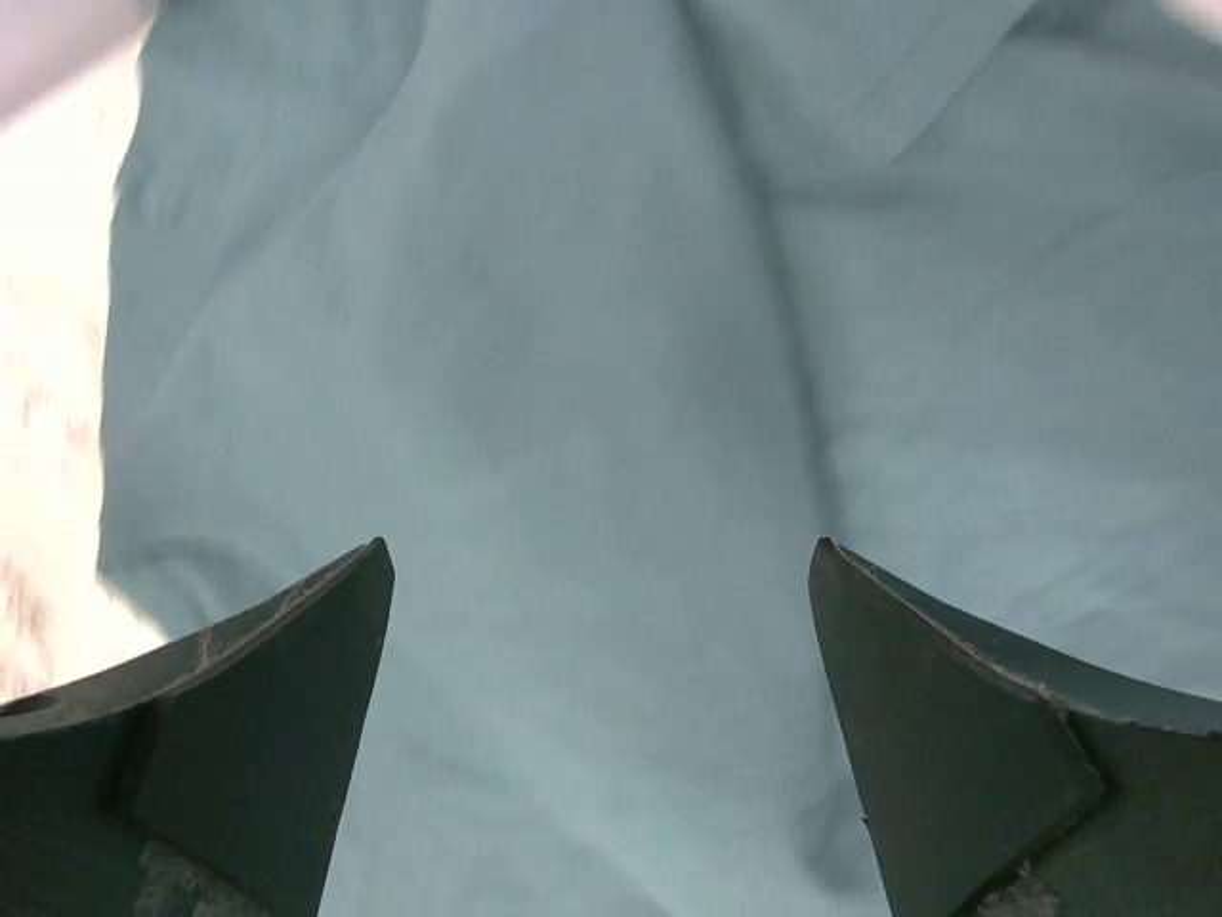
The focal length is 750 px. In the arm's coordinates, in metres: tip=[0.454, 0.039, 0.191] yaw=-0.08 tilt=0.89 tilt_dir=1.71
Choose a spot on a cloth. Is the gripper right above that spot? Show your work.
Cloth: at (600, 304)
Where the gripper would land: (709, 508)
Gap right in the picture ≈ -0.046 m
Gap up in the picture ≈ 0.089 m
Picture right, in the arm's axes = (cos(yaw), sin(yaw)) = (cos(-0.08), sin(-0.08)) = (0.997, -0.080)
Picture up, in the arm's axes = (-sin(yaw), cos(yaw)) = (0.080, 0.997)
Move = gap right × picture right + gap up × picture up = -0.046 × (0.997, -0.080) + 0.089 × (0.080, 0.997) = (-0.039, 0.092) m
Goal = tip + move = (0.454, 0.039) + (-0.039, 0.092) = (0.415, 0.131) m
Distance to move = √((-0.039)² + 0.092²) = 0.100 m
Lined up (within 0.02 m)? 0.100 ≥ 0.02, so no
